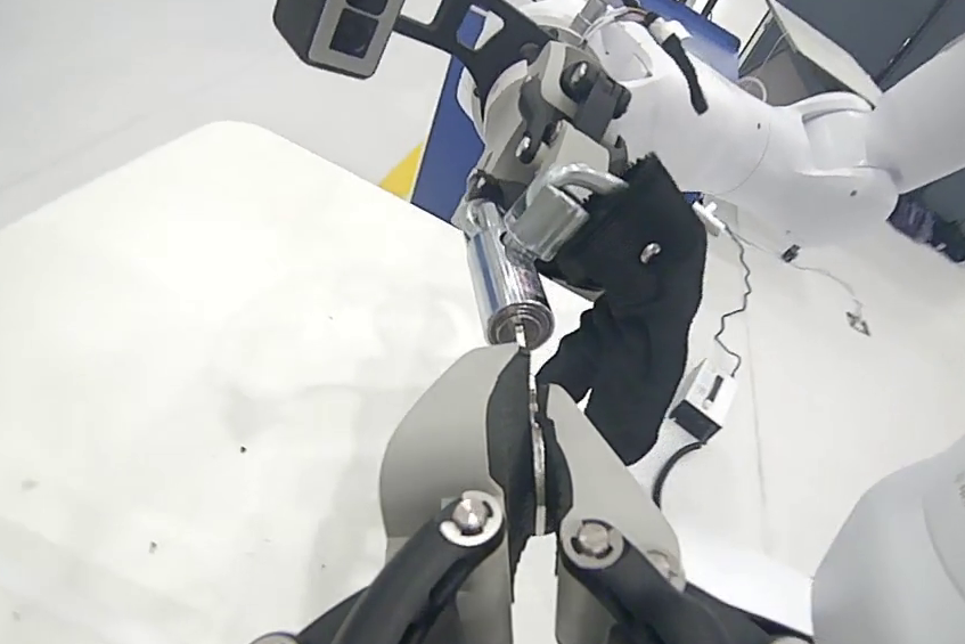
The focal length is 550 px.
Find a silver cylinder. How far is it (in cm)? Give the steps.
Location: (505, 278)
Endpoints: (473, 282), (535, 267)
Apparent size = √((535 - 473)² + (282 - 267)²) = 64 px
Real size ≈ 1.8 cm
Depth = focal length · real size / apparent size = 550 · 1.8 / 64 = 15.5 cm
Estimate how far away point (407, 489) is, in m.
0.10
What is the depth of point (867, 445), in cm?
185.5
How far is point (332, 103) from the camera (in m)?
1.80
